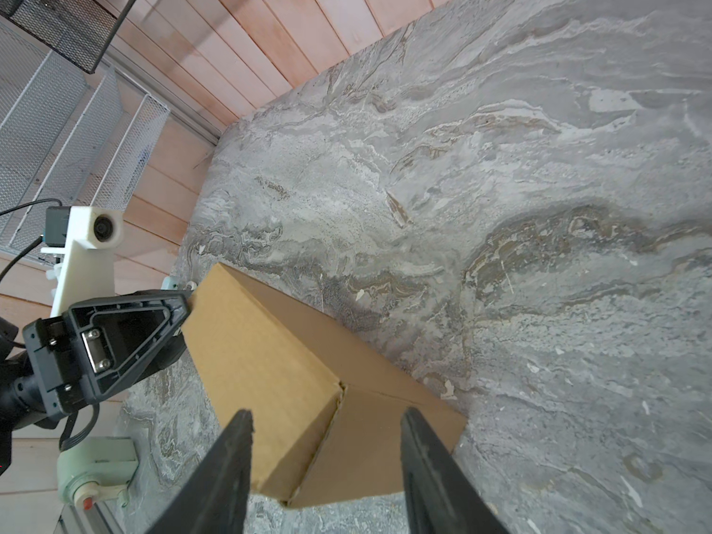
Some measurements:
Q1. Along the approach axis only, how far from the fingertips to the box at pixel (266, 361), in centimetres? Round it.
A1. 6 centimetres

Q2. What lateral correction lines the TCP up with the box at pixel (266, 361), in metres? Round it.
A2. 0.03 metres to the left

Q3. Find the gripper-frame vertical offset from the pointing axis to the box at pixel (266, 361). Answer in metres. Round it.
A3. 0.03 metres down

